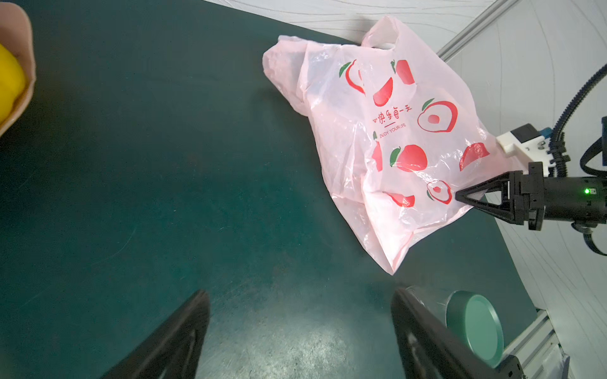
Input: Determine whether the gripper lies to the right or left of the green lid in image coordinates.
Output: left
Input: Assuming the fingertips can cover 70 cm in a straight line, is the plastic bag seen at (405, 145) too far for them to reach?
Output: no
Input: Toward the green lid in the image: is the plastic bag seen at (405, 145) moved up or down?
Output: down
